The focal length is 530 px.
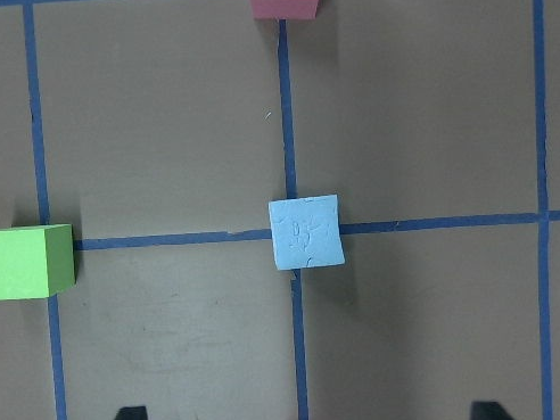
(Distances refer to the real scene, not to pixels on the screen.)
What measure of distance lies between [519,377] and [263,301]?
10.25 inches

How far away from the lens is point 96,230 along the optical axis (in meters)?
0.507

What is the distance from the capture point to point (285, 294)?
1.677 feet

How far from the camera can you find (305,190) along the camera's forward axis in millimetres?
509

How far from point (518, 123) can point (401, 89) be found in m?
0.116

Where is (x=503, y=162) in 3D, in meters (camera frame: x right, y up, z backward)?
(0.213, 0.045, -0.510)

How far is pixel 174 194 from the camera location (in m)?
0.507

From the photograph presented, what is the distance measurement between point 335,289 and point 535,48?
0.970ft

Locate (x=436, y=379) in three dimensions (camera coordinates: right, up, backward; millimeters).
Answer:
(153, -166, -515)

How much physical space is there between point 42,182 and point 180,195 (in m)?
0.134

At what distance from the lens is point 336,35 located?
50.5 centimetres

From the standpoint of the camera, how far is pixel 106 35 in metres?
0.502

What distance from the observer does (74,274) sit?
19.98 inches

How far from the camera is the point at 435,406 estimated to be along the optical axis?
51.5cm

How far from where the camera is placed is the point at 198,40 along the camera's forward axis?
1.651 feet

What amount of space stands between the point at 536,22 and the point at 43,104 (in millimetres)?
473

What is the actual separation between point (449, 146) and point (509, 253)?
11.8cm

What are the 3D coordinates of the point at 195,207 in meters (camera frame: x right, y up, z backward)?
(-0.082, 0.002, -0.508)
